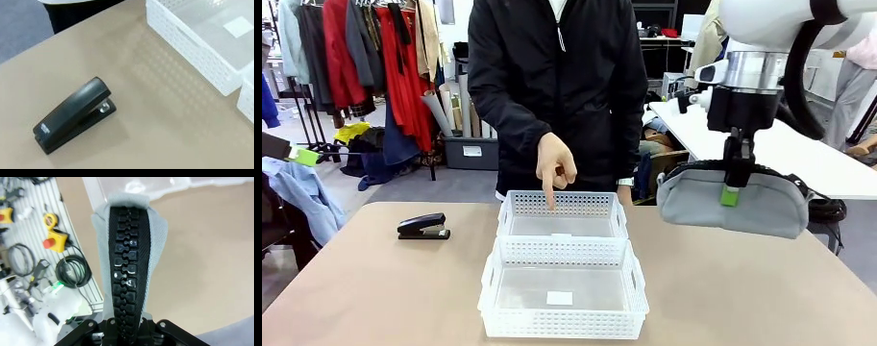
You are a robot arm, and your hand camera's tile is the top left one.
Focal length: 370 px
Can u tell how long the stapler seen at (x=74, y=116) is
Give it in m.
=> 0.116
How far into the scene is the stapler seen at (x=74, y=116), counting from the camera? Give it in m.
=> 0.474
